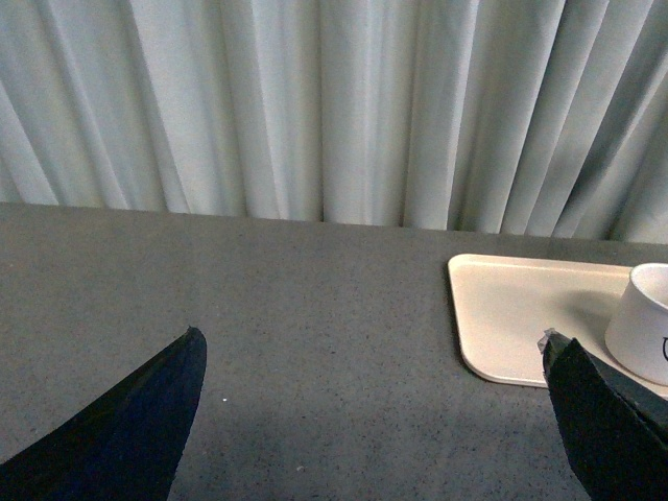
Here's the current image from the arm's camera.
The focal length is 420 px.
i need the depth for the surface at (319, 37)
21.6 inches
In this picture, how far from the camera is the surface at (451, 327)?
18.5 inches
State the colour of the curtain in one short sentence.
The curtain is light grey.
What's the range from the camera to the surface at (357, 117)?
22.7 inches
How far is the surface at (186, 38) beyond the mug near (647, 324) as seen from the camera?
7.6 inches
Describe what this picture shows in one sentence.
A white, rounded cup-like object sits on a pale tray at the right of a dark grey surface, with a light grey curtain behind and two dark gripper fingers in the foreground.
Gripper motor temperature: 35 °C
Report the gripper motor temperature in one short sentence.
The gripper motor temperature is 35 °C.
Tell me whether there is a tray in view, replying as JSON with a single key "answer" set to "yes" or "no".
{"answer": "yes"}
